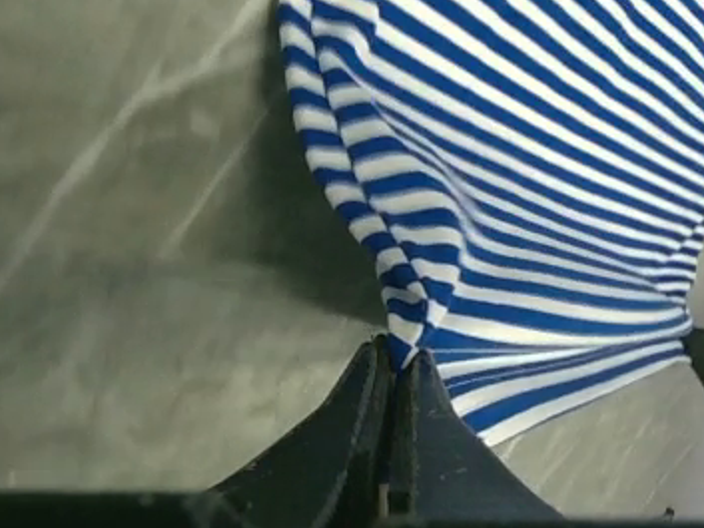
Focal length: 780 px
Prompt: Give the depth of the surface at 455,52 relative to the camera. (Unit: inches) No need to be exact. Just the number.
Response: 9

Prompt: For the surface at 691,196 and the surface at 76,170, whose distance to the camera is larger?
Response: surface at 691,196

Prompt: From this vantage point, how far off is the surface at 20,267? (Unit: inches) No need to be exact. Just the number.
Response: 6

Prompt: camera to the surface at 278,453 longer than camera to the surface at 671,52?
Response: No

